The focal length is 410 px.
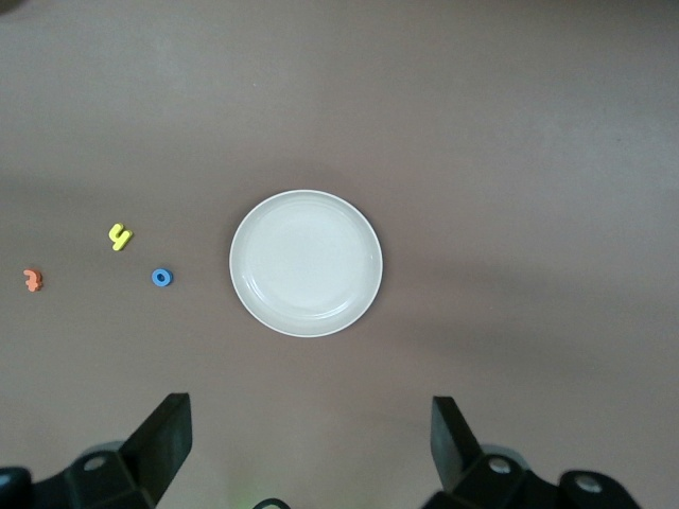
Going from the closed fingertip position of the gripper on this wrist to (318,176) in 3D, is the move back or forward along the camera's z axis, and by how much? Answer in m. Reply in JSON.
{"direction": "forward", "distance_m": 0.366}

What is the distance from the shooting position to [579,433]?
23.68 inches

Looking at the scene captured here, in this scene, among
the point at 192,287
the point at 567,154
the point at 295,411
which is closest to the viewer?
the point at 567,154

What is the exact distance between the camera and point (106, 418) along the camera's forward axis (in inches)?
24.70

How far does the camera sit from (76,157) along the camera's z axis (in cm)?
53.4

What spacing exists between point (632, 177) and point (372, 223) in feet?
1.103

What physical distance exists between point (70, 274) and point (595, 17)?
75.2 centimetres

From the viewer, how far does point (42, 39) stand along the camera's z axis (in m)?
0.501

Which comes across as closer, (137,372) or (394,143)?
(394,143)

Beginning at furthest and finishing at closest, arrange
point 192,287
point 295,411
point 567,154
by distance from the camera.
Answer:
point 295,411 > point 192,287 > point 567,154

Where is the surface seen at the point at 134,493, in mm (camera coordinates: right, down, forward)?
(-47, 54, 92)

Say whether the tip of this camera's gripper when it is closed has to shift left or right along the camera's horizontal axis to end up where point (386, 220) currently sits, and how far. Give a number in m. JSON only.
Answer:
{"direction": "right", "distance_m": 0.069}

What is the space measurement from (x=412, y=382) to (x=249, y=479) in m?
0.306

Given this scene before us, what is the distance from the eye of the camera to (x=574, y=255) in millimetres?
543

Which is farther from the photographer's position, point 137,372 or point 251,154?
point 137,372

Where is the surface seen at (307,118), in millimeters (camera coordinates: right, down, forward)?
(-44, -173, 513)

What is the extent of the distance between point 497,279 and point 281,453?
1.362 ft

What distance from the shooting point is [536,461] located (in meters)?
0.614

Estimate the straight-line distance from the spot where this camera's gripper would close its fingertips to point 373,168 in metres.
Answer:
0.404

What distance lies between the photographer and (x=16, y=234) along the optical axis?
1.841ft

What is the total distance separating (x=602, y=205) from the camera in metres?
0.528

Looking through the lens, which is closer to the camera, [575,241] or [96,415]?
[575,241]

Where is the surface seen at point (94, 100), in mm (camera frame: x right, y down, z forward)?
(-314, -198, 516)

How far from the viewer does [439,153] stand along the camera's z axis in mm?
519

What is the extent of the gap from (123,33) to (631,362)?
80.0 cm

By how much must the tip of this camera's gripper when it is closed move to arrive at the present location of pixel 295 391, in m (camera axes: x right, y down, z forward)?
(-0.058, 0.141, 0.441)

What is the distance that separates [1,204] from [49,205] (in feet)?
0.215
